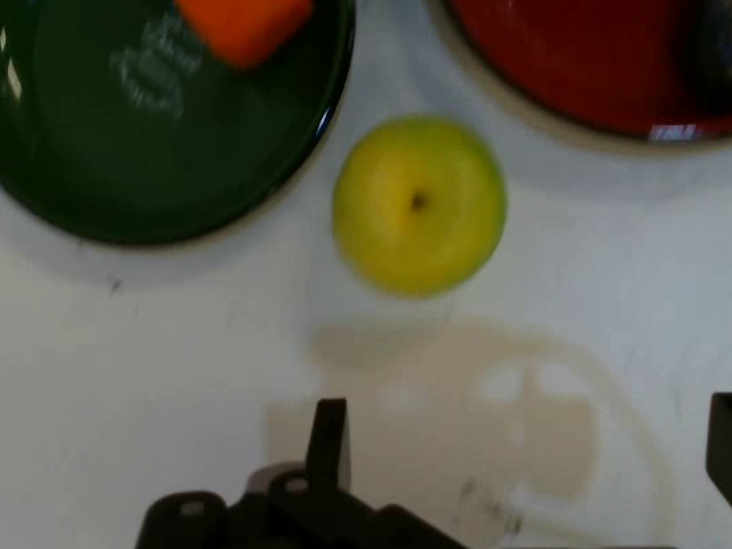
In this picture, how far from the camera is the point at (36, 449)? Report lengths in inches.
The z-distance from the camera to the point at (36, 449) is 17.9 in.
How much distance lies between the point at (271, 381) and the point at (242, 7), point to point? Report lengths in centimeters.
Taking depth into account, the point at (271, 381) and the point at (242, 7) are 18.9 cm apart.
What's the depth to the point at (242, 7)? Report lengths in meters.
The camera is separated from the point at (242, 7) by 0.388 m.
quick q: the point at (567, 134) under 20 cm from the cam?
No
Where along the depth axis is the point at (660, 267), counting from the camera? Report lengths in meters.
From the lens, the point at (660, 267) is about 0.396 m away.
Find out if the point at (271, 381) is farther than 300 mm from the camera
Yes
